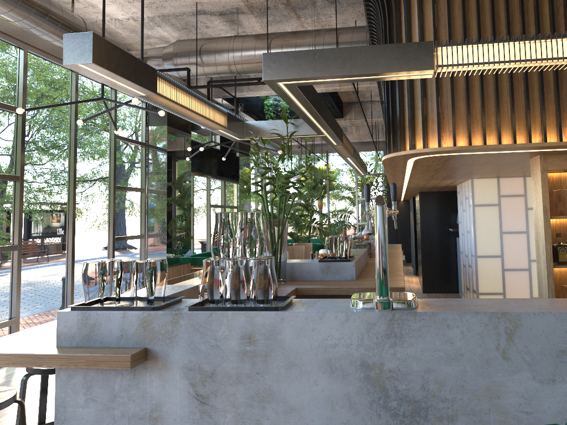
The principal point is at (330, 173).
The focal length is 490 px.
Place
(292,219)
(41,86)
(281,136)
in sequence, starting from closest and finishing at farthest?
(281,136)
(41,86)
(292,219)

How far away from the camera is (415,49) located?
98.4 inches

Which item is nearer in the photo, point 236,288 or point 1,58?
point 236,288

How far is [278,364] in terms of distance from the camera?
202 centimetres

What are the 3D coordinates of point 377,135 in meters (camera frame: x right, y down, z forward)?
(1.50, -1.19, 15.69)

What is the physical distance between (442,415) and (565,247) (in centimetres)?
243

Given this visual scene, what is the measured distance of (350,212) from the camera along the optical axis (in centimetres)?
1648

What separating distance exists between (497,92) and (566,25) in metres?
0.67

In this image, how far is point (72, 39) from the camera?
89.3 inches

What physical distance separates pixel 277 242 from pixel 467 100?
72.0 inches

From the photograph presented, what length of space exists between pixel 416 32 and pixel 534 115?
1.06 m

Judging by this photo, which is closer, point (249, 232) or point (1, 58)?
point (249, 232)

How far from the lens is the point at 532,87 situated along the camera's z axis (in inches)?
137

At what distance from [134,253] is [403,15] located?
6560mm

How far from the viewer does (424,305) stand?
2.08 meters

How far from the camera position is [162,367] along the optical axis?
208 cm

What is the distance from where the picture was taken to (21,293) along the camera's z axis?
586 cm

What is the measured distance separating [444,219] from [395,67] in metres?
7.74

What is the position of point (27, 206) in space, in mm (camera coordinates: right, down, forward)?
(-3703, 403, 6009)

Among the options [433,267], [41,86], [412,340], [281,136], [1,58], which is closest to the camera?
[412,340]

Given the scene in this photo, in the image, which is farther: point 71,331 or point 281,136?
point 281,136

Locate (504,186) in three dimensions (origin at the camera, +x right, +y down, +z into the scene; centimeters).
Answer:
(222, 17, 629)

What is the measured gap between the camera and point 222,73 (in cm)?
664
